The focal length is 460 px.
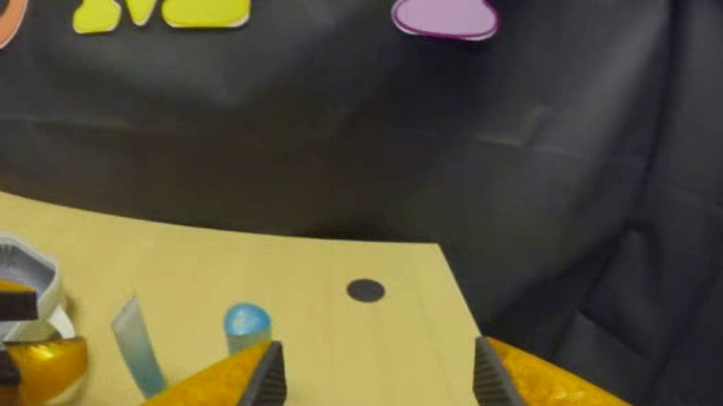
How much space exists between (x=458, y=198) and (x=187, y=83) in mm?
505

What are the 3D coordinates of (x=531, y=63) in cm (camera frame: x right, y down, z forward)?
(27.6, -25.7, 68.0)

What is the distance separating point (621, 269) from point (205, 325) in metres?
0.775

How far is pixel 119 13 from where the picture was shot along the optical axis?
63.6cm

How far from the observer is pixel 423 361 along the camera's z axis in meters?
0.539

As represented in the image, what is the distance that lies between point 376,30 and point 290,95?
0.575 feet

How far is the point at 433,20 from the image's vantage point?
0.643 metres

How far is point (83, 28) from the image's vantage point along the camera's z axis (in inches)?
25.29

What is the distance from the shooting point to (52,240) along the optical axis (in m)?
0.694

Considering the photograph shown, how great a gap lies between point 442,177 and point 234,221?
373 mm

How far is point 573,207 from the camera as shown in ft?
2.617

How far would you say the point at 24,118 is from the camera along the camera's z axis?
679mm

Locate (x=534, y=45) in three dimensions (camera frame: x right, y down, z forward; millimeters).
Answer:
(279, -290, 668)

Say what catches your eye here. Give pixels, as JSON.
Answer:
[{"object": "tube", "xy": [136, 346]}]

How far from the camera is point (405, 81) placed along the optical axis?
2.263ft

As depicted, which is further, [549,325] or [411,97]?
[549,325]

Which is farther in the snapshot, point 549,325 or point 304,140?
point 549,325

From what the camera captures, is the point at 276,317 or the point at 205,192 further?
the point at 205,192
